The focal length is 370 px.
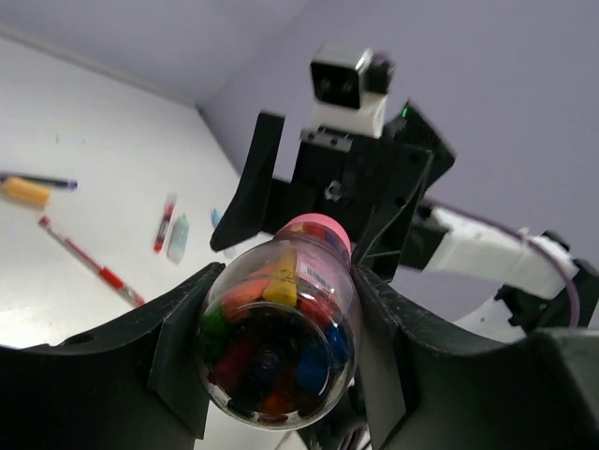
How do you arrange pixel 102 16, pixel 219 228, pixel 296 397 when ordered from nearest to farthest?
pixel 296 397
pixel 219 228
pixel 102 16

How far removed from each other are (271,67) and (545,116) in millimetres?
624

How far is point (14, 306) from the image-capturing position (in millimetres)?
330

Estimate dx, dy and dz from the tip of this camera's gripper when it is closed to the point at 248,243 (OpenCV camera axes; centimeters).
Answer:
(-10.2, 1.0, 59.2)

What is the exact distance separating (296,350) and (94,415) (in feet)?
0.150

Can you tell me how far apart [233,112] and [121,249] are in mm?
609

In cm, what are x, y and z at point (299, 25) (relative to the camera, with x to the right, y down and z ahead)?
(-0.8, -50.0, 89.1)

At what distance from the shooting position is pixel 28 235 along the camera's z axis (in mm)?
379

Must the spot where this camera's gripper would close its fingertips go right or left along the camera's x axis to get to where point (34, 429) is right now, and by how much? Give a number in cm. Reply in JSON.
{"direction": "left", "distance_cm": 3.1}

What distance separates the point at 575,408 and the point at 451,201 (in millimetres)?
816

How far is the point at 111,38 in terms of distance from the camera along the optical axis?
0.678 metres

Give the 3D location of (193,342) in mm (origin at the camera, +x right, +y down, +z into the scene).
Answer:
(-31, 32, 104)

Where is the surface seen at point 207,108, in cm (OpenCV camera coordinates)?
(-26.1, -33.5, 100.5)

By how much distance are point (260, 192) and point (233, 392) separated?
0.205 meters

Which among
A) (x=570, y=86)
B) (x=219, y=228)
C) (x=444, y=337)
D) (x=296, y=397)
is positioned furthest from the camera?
(x=570, y=86)

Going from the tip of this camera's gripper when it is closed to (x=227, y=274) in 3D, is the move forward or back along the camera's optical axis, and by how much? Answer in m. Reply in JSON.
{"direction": "back", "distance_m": 0.041}

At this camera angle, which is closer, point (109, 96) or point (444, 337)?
point (444, 337)

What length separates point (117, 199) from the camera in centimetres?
51.8

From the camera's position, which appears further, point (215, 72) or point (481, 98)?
point (215, 72)

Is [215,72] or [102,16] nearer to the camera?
[102,16]

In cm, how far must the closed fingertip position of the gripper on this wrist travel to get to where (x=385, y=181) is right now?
15.5

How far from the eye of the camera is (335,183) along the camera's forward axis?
296mm

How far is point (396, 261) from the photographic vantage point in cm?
27.6

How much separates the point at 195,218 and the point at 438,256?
0.422 meters

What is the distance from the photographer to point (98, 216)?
47.3 cm

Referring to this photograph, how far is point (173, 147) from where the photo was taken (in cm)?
73.3

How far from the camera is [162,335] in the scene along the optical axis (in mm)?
85
